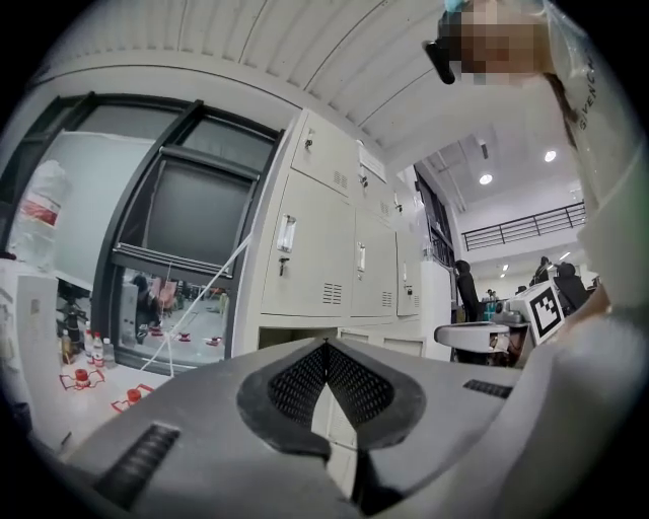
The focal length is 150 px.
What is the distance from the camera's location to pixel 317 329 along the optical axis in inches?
22.79

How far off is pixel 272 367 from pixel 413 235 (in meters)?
1.031

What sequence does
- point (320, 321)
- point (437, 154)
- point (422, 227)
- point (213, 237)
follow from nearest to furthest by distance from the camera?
1. point (320, 321)
2. point (213, 237)
3. point (422, 227)
4. point (437, 154)

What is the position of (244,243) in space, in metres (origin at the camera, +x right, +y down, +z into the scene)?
(-0.411, -0.081, 0.724)

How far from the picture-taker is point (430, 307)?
0.806 m

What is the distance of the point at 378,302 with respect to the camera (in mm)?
589

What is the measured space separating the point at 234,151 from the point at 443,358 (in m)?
2.438

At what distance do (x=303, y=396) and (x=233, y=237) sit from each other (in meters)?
1.177

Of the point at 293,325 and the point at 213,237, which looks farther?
the point at 213,237

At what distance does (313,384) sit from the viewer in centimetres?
8.5

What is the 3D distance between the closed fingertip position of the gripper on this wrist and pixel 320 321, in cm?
34.7

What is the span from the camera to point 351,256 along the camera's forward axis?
21.34 inches

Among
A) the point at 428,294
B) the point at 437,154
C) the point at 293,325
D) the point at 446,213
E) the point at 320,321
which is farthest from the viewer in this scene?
the point at 446,213

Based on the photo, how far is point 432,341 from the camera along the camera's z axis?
0.737 m

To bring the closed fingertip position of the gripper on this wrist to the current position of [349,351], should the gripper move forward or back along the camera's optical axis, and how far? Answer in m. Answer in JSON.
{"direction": "back", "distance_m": 0.018}

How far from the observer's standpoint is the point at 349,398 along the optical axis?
7.3 cm

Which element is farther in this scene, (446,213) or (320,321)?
(446,213)

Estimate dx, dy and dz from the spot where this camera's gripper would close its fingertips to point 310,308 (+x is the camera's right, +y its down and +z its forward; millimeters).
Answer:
(-50, 86, 311)

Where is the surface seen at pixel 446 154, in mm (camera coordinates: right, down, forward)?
(3494, -3048, 3216)

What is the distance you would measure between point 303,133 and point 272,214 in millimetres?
417

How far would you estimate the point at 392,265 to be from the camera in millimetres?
691

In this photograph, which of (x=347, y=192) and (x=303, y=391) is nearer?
(x=303, y=391)

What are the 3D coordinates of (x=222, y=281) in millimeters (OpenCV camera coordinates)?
(-665, 140, 875)

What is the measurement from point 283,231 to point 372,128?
78.09 inches

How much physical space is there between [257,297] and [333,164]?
577 millimetres

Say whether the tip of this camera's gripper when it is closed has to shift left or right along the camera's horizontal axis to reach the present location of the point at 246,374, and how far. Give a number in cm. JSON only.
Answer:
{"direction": "left", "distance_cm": 4.3}

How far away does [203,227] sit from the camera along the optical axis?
2.974 feet
